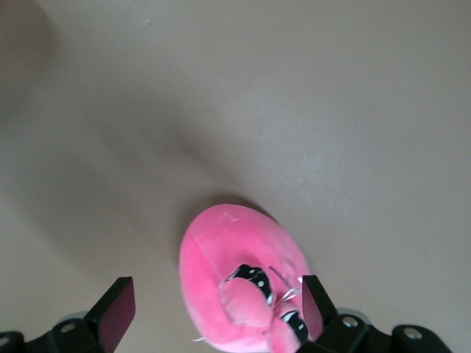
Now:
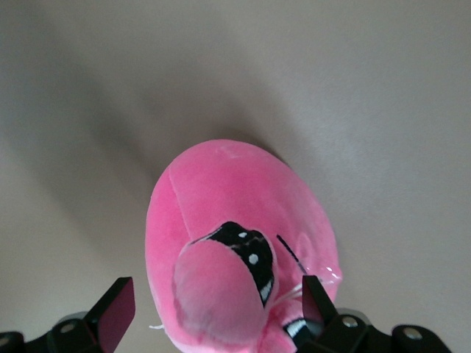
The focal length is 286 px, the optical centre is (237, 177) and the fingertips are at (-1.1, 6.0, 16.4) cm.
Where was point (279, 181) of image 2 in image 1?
[265, 231]
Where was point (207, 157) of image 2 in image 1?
[217, 222]
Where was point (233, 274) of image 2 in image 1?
[252, 293]
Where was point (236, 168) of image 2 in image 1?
[238, 227]
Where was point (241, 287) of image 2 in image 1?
[257, 299]
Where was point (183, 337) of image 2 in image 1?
[222, 339]
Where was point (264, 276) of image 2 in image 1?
[267, 291]
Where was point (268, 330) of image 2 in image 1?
[274, 320]
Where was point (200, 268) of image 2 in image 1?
[235, 293]
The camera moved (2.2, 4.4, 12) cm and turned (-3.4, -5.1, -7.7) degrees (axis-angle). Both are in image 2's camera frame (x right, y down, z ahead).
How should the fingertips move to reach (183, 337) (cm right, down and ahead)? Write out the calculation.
Same point in image 1: (222, 339)
Lens distortion: small
Without the rotation = (222, 339) rotated by (3.4, 5.1, 7.7) degrees = (228, 315)
Parallax in x = 228 - 183 = 45 px
Pixels from centre = 228 - 237 = -9 px
Depth = (focal length × move right - pixels from centre × move ahead) / parallax = (286 × 2.2 - (-9) × 12) / 45 = (629.2 - (-108)) / 45 = 737.2 / 45 = 16.4 cm
Right of the camera = (x - centre x) × depth / focal length = (183 - 237) × 16.4 / 286 = -3.1 cm
Down from the camera = (y - centre y) × depth / focal length = (337 - 177) × 16.4 / 286 = 9.2 cm
From the fingertips = (right, down, depth) - fingertips = (-3.1, 9.2, 16.4) - (-1.1, 6.0, 16.4) = (-2.0, 3.2, 0.0) cm
Would the fingertips close on that exact spot? no
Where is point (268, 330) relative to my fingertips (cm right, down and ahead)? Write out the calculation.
Same point in image 1: (274, 320)
Lens distortion: small, but the parallax is too slight for a reliable depth
Depth ≈ 18.8 cm
Right of the camera ≈ 2.1 cm
Down from the camera ≈ 10.2 cm
From the fingertips = (right, down, depth) - fingertips = (2.1, 10.2, 18.8) - (-1.1, 6.0, 16.4) = (3.2, 4.2, 2.4) cm
Would the fingertips close on that exact spot? no
